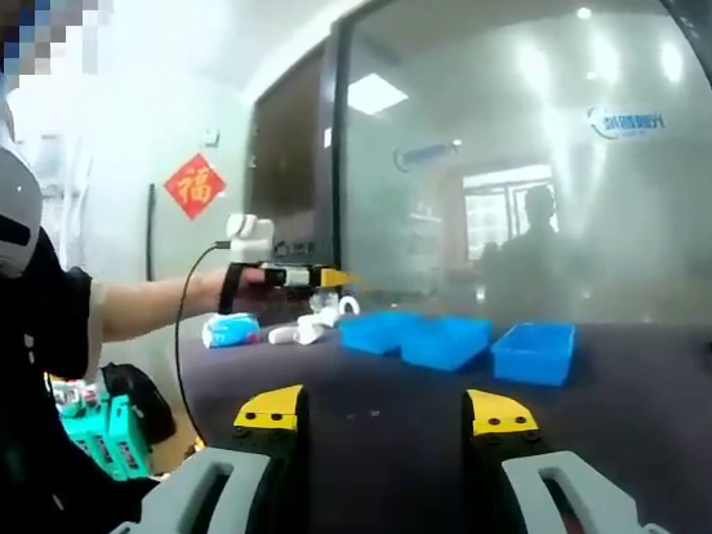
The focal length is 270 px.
(1) How much further from the camera does the table @ (391, 461) appear to be than the surface at (256, 439)? Reply in plain English.
Solution: Along the optical axis, the table @ (391, 461) is offset behind the surface at (256, 439) by 5.4 inches.
(2) Tell me how far into the scene the surface at (316, 337) sits, measured from the camera. Reply in plain English.
Solution: The surface at (316, 337) appears at a camera distance of 24.6 inches.
(3) Does the surface at (213, 194) or the surface at (326, 428) sit farther from the camera? Reply in plain English.
Solution: Depth comparison of the surface at (213, 194) and the surface at (326, 428): the farther is the surface at (213, 194).
(4) Which is farther out, the surface at (452, 445) or the surface at (454, 373)? Reply in plain English.
Solution: Between the surface at (452, 445) and the surface at (454, 373), the greater distance from the camera belongs to the surface at (454, 373).
